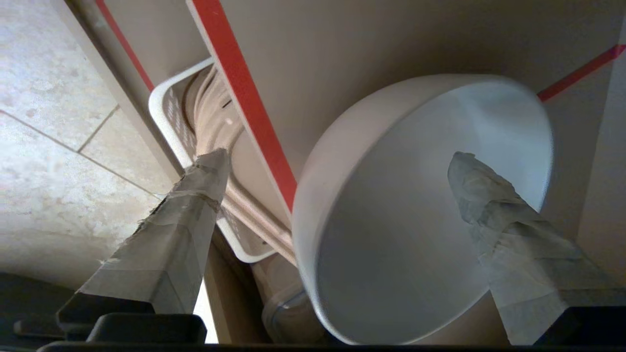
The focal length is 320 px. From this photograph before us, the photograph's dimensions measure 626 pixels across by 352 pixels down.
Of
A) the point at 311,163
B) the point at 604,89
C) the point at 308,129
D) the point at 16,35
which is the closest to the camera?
the point at 311,163

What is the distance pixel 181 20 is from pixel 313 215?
48.6 cm

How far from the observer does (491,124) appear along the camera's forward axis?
0.445 feet

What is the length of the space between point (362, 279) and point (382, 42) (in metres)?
0.110

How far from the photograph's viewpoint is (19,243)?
0.563 meters

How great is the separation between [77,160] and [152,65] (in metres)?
0.233

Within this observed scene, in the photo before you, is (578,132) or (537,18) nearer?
(537,18)

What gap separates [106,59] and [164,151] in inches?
5.74

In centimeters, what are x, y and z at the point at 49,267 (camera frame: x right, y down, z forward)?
(-49.9, 16.7, 60.0)

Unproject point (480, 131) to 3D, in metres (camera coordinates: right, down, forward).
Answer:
(0.076, -0.022, 0.142)

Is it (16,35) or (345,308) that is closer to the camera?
(345,308)

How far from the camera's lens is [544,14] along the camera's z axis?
0.184m

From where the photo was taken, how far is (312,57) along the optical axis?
0.136 m

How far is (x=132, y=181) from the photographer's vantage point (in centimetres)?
60.5

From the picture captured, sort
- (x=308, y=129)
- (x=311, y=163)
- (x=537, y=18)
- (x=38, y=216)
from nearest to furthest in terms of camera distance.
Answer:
(x=311, y=163) → (x=308, y=129) → (x=537, y=18) → (x=38, y=216)

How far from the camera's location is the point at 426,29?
0.507 ft

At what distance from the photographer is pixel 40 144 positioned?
521 millimetres

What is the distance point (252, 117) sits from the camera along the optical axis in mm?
138

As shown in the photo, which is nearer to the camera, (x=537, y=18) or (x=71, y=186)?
(x=537, y=18)

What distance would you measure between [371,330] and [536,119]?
106 millimetres

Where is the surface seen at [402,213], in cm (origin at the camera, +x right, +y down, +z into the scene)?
(4.6, 1.7, 16.3)

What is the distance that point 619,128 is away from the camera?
0.832 feet

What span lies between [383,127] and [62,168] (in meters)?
0.643
